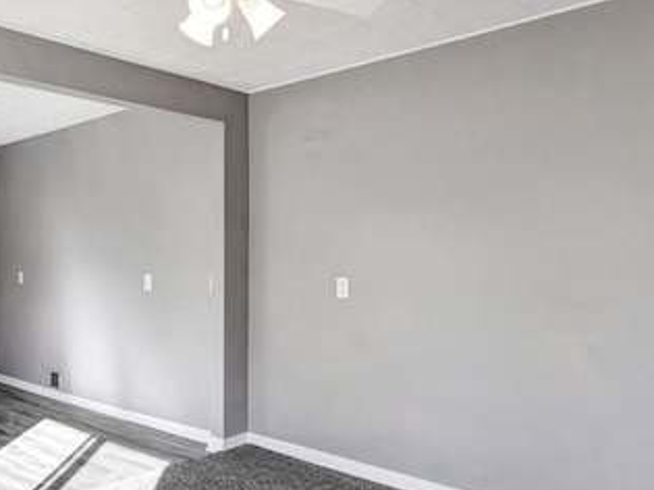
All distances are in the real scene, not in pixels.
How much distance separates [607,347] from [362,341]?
1.32 metres

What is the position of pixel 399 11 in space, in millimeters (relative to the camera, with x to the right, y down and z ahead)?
(304, -1037, 3298)

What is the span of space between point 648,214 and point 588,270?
335mm

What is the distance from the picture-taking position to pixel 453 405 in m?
3.71

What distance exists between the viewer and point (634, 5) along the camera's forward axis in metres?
3.26

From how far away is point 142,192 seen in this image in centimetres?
526

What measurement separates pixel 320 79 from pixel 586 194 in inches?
67.5

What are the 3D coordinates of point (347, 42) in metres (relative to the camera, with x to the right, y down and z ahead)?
(0.08, -1.02, 3.69)

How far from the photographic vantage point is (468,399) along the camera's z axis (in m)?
3.67

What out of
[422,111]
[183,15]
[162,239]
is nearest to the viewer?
[183,15]

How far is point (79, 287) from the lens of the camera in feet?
18.9

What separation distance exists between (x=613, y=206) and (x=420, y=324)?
1.11m

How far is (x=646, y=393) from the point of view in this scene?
3.17 metres

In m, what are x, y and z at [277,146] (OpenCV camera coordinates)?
(-0.34, -0.63, 4.53)

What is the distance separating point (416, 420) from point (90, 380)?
121 inches

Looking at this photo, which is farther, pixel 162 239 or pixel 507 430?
pixel 162 239

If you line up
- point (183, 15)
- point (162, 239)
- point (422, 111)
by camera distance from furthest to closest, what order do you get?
point (162, 239)
point (422, 111)
point (183, 15)

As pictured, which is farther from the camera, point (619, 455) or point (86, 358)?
point (86, 358)

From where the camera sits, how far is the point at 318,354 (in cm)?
427

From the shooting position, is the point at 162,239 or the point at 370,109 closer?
the point at 370,109

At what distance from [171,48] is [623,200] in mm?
2281

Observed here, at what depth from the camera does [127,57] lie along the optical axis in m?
3.74

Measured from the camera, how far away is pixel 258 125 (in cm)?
464
